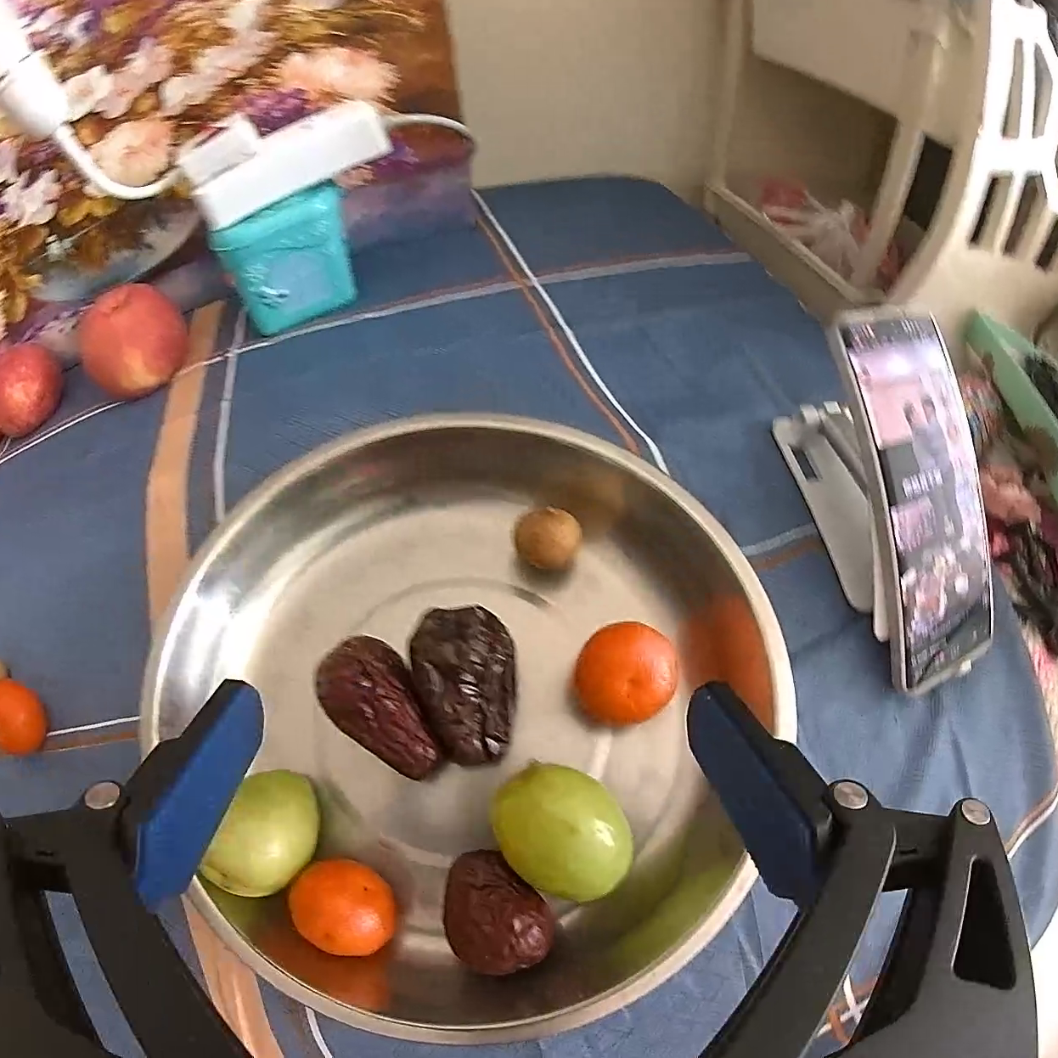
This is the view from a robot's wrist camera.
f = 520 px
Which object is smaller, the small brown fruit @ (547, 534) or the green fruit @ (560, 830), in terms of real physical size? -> The small brown fruit
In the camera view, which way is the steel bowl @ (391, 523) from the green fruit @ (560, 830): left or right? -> Left
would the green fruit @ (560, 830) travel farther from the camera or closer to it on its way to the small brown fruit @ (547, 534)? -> Farther
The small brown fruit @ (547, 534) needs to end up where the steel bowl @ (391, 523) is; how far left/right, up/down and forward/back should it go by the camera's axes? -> 6 cm left, 0 cm up, 3 cm forward
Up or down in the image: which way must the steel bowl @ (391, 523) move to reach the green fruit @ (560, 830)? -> Down
